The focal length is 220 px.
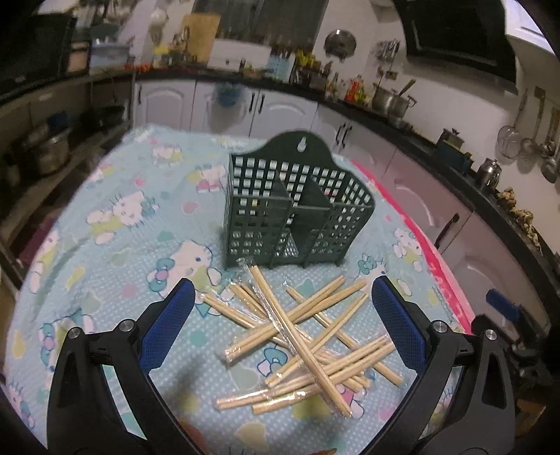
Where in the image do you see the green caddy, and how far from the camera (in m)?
(291, 210), 0.222 m

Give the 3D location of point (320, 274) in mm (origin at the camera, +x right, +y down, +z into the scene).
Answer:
(55, 70, 285)

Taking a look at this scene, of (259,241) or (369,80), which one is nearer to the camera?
(259,241)

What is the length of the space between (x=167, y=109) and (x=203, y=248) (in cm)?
130.4

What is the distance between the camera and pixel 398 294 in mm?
86

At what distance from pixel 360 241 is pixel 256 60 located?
71.19 inches

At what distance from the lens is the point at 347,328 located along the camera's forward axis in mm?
224

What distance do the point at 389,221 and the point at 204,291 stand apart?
41.5 centimetres

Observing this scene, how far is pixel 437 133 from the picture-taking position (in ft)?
3.175

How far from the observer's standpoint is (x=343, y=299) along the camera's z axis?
259 mm

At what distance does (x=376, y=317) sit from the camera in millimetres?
244

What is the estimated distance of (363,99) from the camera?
1454 millimetres

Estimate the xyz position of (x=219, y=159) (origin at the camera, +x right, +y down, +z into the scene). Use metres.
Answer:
(-0.141, -0.147, 0.476)

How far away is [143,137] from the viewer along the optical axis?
484mm

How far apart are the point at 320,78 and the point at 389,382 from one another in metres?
1.995

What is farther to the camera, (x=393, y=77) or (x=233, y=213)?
(x=393, y=77)

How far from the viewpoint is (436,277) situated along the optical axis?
0.342 metres

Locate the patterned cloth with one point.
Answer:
(116, 217)
